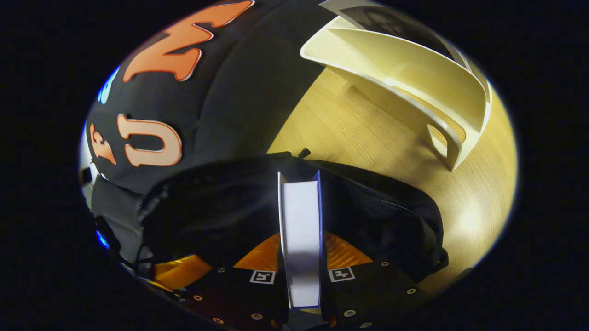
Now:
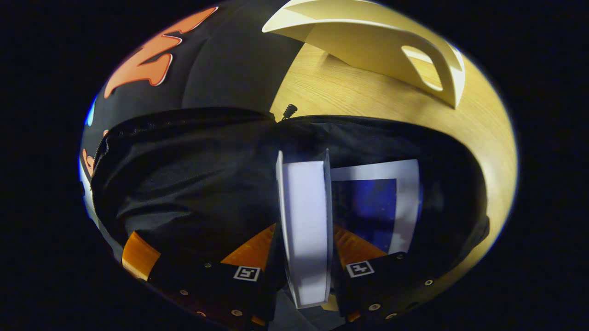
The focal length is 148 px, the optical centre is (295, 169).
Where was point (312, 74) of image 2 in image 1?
[335, 98]
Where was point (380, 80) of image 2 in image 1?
[396, 127]
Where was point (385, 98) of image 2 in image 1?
[396, 147]
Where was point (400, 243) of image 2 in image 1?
hidden
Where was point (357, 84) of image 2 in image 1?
[374, 124]
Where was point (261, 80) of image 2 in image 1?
[284, 93]
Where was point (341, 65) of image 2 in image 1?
[364, 99]
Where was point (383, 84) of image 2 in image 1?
[397, 131]
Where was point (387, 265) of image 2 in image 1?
on the gripper
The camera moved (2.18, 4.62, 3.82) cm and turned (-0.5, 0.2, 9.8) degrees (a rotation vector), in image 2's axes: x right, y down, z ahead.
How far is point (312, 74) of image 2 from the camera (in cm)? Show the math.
In image 1: (335, 98)
Lens distortion: too large to triangulate
Depth ~ 29.8 cm
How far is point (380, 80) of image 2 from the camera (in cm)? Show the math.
In image 1: (396, 127)
Lens distortion: too large to triangulate
Depth ~ 16.4 cm
